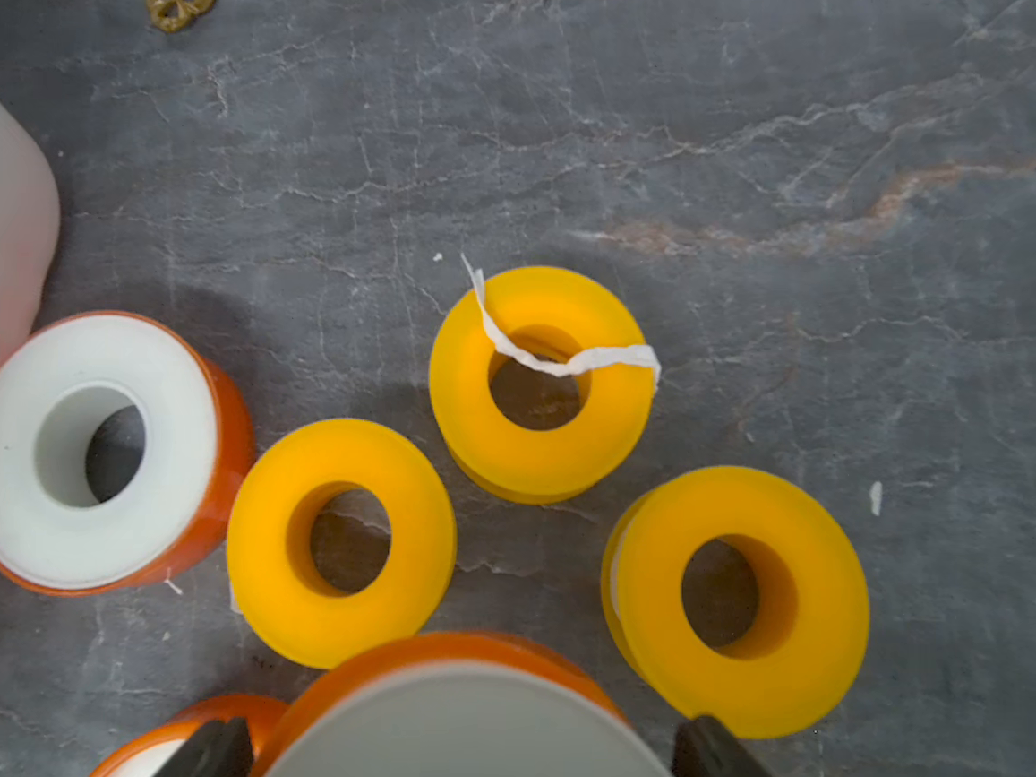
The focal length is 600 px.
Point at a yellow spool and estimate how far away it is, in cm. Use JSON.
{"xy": [778, 678], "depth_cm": 13.9}
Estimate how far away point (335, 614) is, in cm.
14.8
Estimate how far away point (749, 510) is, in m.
0.148
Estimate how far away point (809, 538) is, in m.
0.145
